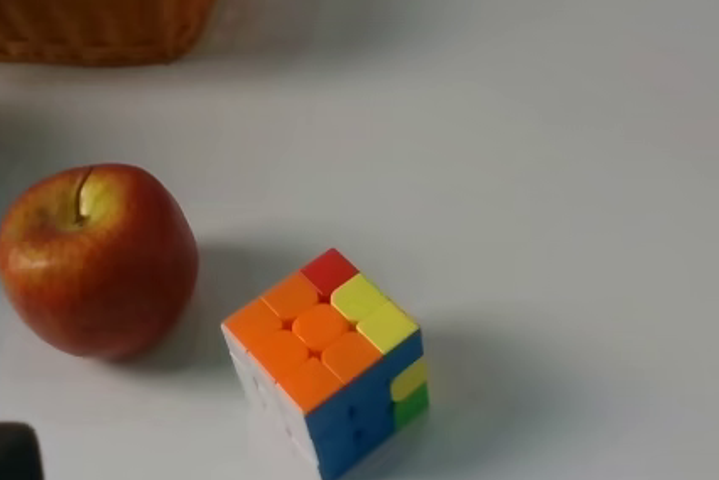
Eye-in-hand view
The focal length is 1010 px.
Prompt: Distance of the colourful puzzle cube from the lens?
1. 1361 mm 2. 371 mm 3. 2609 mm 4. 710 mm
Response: 2.

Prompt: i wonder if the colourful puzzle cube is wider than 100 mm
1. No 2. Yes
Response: 1.

